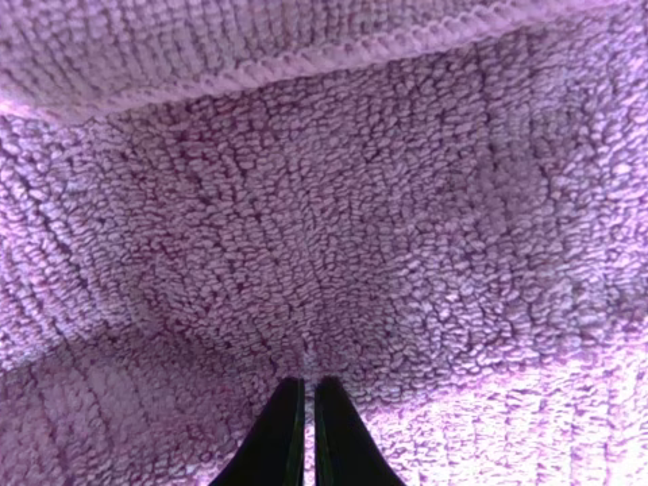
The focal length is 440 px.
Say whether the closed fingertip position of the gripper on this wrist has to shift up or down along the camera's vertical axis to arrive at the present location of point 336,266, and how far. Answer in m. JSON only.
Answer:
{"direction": "up", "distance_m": 0.029}

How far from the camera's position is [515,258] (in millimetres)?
90

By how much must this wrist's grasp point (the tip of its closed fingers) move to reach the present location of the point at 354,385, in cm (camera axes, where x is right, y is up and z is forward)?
(1.1, 0.2, 0.3)

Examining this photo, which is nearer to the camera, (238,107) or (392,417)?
(238,107)

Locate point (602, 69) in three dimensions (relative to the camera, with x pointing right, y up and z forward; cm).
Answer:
(4.9, 3.0, 7.8)

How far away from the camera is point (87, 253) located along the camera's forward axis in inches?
3.30

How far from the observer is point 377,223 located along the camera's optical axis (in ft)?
0.281

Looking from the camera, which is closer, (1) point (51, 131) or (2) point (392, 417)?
(1) point (51, 131)

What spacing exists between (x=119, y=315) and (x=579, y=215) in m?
0.096

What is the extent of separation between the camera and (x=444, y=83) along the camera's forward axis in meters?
0.077

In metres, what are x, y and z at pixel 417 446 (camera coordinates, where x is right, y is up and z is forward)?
(0.022, -0.048, 0.104)

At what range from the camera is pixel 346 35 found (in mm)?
73

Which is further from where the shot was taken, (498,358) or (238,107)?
(498,358)

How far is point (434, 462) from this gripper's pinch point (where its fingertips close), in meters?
0.039

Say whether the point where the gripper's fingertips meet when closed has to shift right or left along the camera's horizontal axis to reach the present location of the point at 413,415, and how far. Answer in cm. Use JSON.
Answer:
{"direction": "right", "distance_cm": 2.5}

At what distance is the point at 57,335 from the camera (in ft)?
0.295

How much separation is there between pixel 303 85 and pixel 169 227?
3.6 centimetres

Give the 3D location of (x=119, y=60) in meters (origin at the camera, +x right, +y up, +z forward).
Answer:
(-0.033, 0.030, 0.070)

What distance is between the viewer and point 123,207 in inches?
3.18

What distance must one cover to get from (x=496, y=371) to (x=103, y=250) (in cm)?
8.7

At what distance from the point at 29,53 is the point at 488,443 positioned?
124mm

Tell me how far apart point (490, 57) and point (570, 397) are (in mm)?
79

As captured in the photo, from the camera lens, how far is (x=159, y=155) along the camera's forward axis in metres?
0.078

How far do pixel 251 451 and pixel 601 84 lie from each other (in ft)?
0.277

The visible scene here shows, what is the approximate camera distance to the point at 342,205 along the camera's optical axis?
85mm
